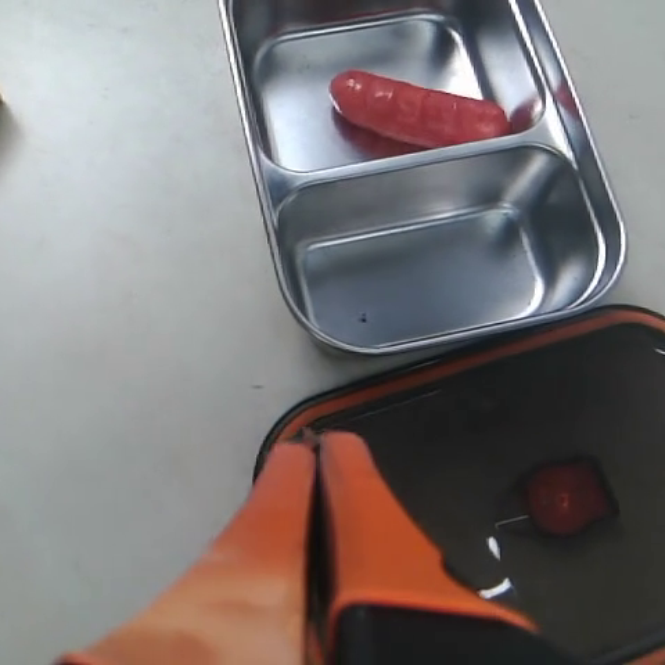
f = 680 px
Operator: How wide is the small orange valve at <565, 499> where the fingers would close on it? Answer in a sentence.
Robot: My estimate is 1.5 inches.
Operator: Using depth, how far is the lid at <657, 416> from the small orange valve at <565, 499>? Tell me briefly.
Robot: Roughly 2.6 inches.
